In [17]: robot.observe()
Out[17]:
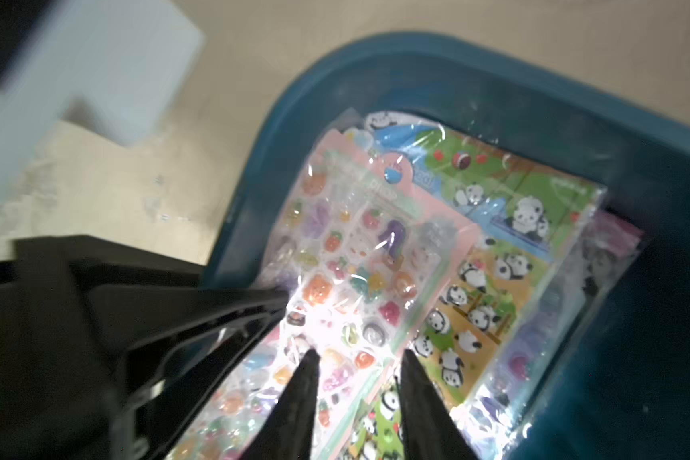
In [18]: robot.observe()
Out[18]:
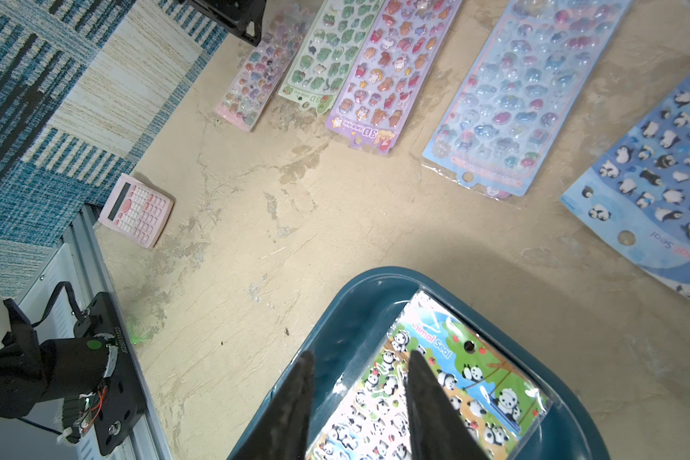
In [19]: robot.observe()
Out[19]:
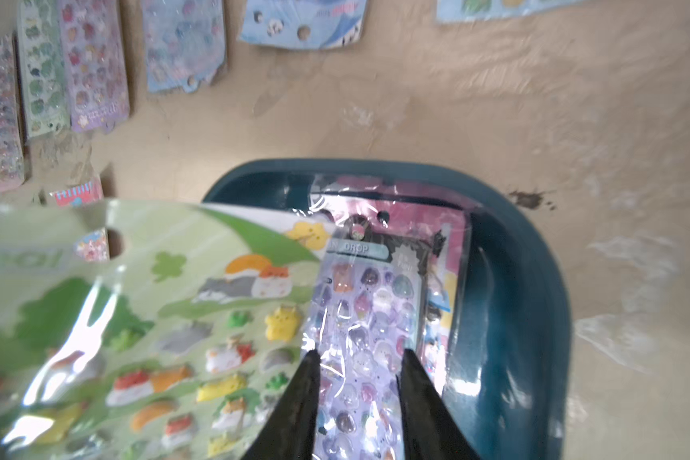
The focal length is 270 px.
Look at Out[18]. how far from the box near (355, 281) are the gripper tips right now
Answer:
The fingertips are 0.097 m from the box near (355, 281).
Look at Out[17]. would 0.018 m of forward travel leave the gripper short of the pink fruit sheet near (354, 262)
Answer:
yes
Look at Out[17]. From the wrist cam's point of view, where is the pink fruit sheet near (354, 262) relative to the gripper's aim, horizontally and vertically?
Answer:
Approximately 0.004 m left and 0.013 m up.
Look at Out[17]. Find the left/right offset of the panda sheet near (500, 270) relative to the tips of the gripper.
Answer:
Just about 0.059 m right.
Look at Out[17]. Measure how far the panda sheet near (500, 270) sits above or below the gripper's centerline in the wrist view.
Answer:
The panda sheet near (500, 270) is 0.017 m up.
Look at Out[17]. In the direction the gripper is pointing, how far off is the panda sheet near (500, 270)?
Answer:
Something like 0.032 m.
